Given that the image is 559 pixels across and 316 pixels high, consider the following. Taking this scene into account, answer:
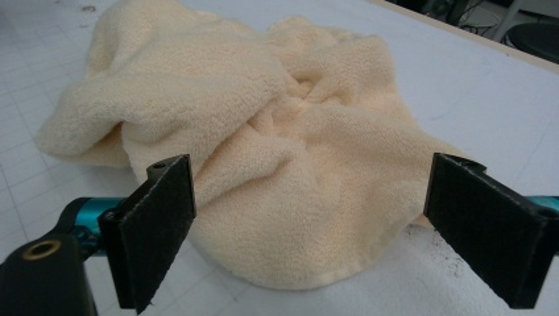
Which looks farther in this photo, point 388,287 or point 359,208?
point 359,208

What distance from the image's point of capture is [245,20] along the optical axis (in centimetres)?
37.4

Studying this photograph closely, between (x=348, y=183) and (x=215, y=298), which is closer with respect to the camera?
(x=215, y=298)

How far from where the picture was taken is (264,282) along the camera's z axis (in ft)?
0.501

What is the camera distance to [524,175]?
213 millimetres

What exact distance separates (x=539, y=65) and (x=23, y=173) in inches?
19.97

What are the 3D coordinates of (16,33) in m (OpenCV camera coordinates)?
(-0.303, -0.144, 0.330)

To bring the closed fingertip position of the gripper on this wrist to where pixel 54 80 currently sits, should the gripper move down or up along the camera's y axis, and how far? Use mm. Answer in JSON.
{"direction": "up", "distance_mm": 80}

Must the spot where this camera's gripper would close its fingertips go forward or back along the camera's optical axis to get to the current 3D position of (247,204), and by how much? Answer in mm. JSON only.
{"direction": "forward", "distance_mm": 53}

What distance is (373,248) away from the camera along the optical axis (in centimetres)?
16.6

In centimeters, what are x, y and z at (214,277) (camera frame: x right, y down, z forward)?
(-3.5, 6.5, 15.5)

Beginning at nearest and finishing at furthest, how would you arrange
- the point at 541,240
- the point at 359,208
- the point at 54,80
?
the point at 541,240 < the point at 359,208 < the point at 54,80

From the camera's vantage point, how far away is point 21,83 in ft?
0.872

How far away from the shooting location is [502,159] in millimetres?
223

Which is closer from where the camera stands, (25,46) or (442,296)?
(442,296)

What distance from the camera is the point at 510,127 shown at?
9.89 inches

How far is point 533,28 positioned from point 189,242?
50.52 inches

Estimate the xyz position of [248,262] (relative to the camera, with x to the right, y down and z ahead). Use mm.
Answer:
(-17, 57, 156)

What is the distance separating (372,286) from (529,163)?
17.2 centimetres

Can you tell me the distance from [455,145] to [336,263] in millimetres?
151

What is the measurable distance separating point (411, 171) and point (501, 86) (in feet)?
0.689

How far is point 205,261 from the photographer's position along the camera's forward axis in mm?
160

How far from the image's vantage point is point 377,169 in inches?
7.15

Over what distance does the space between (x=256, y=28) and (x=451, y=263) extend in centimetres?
32.4

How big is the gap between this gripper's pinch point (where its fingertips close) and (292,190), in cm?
5.6

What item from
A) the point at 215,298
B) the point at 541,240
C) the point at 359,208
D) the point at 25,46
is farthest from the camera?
the point at 25,46

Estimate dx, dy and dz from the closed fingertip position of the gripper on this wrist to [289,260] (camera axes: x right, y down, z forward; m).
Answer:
(-0.003, 0.050, 0.047)
